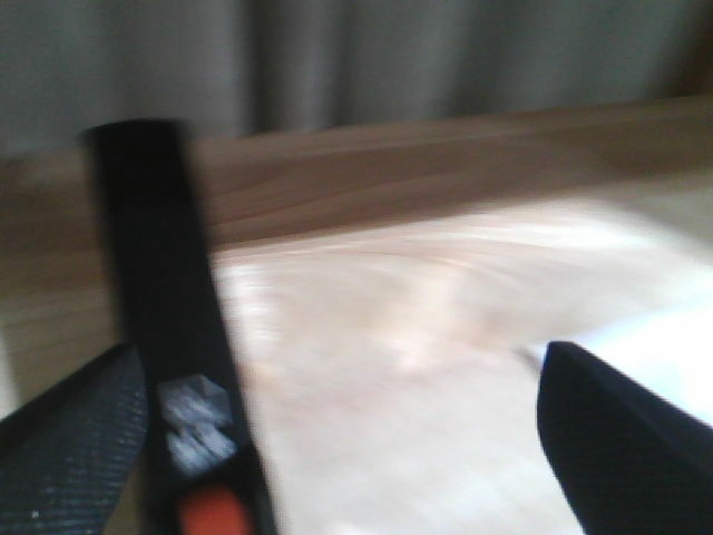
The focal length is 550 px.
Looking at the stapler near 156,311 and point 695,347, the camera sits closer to the stapler near 156,311.
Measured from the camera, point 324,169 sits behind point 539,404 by 22.5 centimetres.
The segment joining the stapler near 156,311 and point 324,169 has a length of 17.6 centimetres.
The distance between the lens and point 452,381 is 24.0 centimetres.
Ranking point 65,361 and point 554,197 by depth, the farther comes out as point 554,197.
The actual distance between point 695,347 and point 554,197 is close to 11.2 centimetres.
